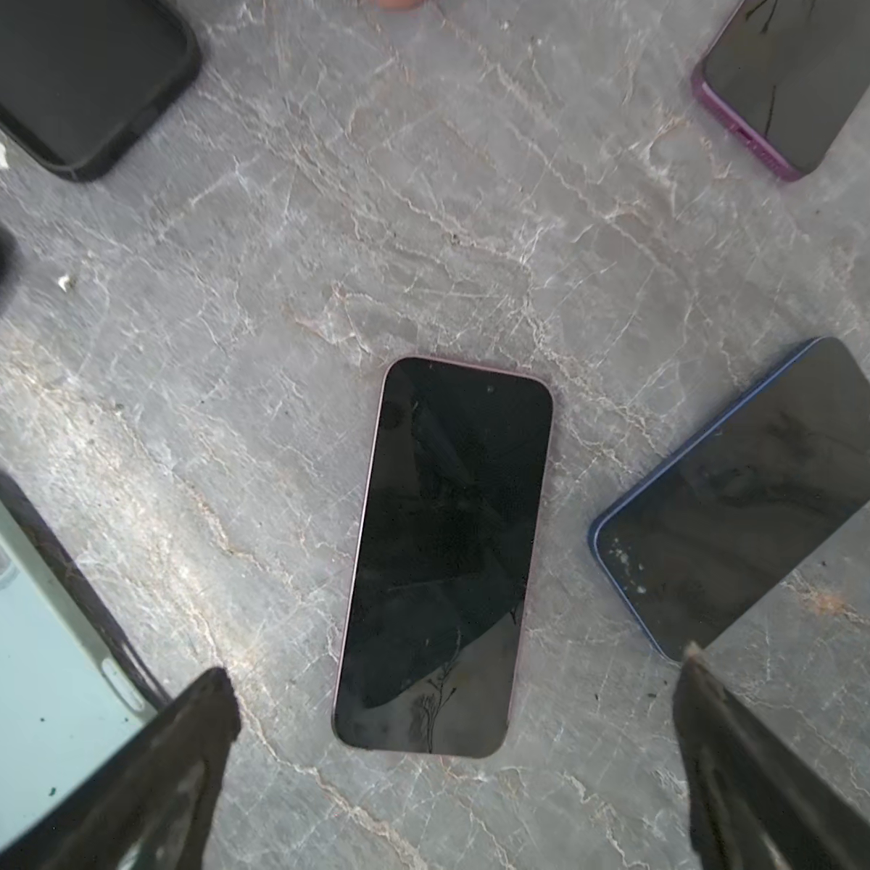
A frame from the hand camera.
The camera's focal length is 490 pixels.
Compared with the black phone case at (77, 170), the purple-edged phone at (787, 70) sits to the right in the photo.
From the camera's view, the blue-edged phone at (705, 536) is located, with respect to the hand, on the right.
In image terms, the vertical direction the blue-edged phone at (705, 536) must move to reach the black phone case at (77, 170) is up.
